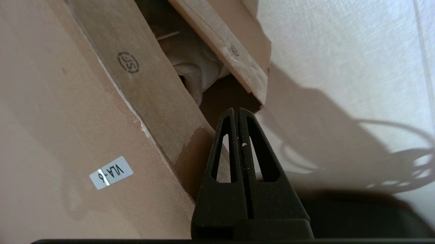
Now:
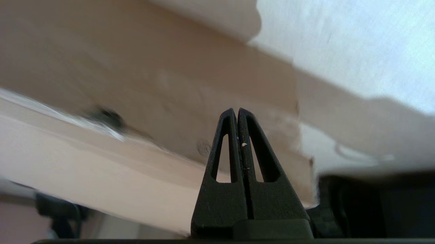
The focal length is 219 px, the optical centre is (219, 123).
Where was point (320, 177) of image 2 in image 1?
hidden
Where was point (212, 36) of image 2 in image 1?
out of view
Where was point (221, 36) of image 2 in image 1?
out of view
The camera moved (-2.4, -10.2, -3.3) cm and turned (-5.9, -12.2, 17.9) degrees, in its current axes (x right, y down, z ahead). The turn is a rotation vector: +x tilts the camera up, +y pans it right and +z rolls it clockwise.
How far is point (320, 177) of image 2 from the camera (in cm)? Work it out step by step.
Match in image 1: hidden, so can't triangulate
Depth by eye ≈ 51.9 cm
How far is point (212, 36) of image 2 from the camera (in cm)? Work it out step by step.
Match in image 1: out of view, so can't triangulate
Depth by eye ≈ 23.3 cm
